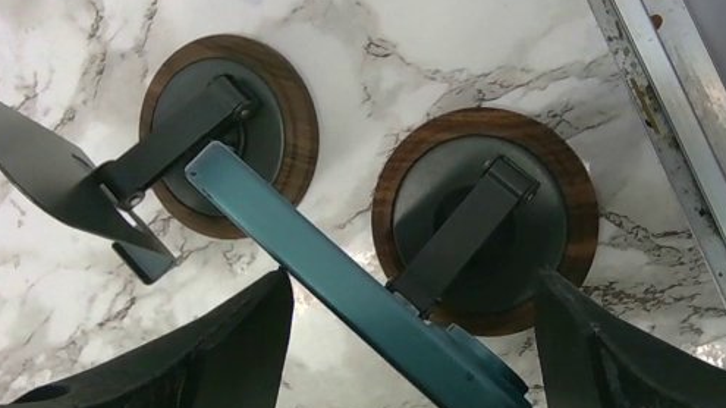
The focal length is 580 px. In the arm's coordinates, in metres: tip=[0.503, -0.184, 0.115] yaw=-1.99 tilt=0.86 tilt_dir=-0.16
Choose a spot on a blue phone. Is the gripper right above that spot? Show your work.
Blue phone: at (458, 373)
Spot straight below the gripper: (465, 253)
Offset right in the image ≈ 0.028 m
Offset up in the image ≈ 0.001 m
Image right, in the arm's axes = (cos(yaw), sin(yaw)) = (cos(-1.99), sin(-1.99)) = (-0.407, -0.913)
Image up, in the arm's axes = (-sin(yaw), cos(yaw)) = (0.913, -0.407)
Move = offset right × image right + offset up × image up = 0.028 × (-0.407, -0.913) + 0.001 × (0.913, -0.407) = (-0.010, -0.026) m
Target = tip + move = (0.503, -0.184) + (-0.010, -0.026) = (0.493, -0.210) m
Distance to move = √((-0.010)² + (-0.026)²) = 0.028 m
Lined up (within 0.02 m)? 0.028 ≥ 0.02, so no
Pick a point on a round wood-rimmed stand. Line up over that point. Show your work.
Round wood-rimmed stand: at (550, 232)
Spot straight below the gripper: (465, 253)
Offset right in the image ≈ 0.027 m
Offset up in the image ≈ 0.006 m
Image right, in the arm's axes = (cos(yaw), sin(yaw)) = (cos(-1.99), sin(-1.99)) = (-0.407, -0.913)
Image up, in the arm's axes = (-sin(yaw), cos(yaw)) = (0.913, -0.407)
Move = offset right × image right + offset up × image up = 0.027 × (-0.407, -0.913) + 0.006 × (0.913, -0.407) = (-0.006, -0.027) m
Target = tip + move = (0.503, -0.184) + (-0.006, -0.027) = (0.497, -0.211) m
Distance to move = √((-0.006)² + (-0.027)²) = 0.028 m
Already lined up (within 0.02 m)? 0.028 ≥ 0.02, so no
